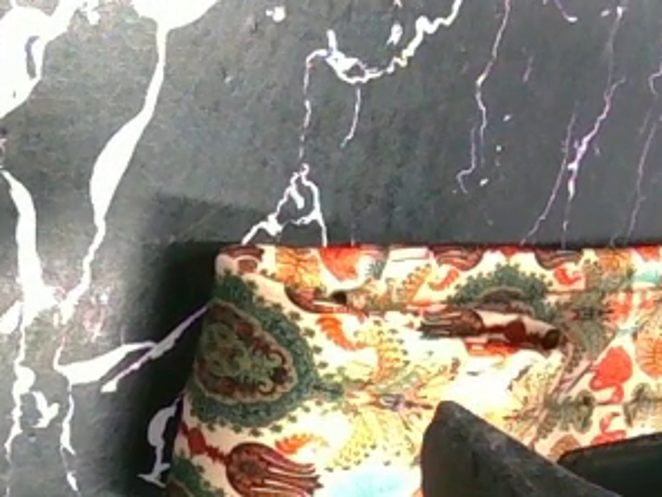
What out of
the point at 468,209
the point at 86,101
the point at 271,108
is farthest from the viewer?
the point at 468,209

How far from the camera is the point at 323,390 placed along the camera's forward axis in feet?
0.605

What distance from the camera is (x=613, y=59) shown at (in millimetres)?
269

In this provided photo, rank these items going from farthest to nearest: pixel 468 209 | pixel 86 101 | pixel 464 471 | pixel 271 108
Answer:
pixel 468 209
pixel 271 108
pixel 86 101
pixel 464 471

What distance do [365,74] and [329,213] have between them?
0.105 feet

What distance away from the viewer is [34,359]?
189 millimetres

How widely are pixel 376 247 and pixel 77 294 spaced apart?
0.251 ft

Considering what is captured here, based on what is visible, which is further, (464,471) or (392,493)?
(392,493)

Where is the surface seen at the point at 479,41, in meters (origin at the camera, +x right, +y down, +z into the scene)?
(0.034, -0.049, 0.239)

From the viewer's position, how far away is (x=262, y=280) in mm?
183

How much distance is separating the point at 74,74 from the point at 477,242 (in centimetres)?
11.9

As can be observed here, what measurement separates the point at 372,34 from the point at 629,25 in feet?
0.281

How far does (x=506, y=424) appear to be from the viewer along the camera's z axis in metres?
0.206

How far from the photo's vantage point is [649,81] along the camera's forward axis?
28.0 centimetres

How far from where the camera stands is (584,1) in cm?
25.7

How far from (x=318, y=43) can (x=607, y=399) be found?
146 millimetres

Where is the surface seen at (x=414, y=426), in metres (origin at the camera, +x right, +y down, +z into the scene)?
(0.016, 0.035, 0.194)

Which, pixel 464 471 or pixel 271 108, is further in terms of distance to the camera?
pixel 271 108

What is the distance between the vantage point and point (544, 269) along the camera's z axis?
266mm

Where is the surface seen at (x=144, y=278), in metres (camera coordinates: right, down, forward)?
(-0.039, 0.006, 0.200)

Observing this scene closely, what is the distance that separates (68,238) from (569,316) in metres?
0.145

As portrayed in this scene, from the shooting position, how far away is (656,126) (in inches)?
11.31
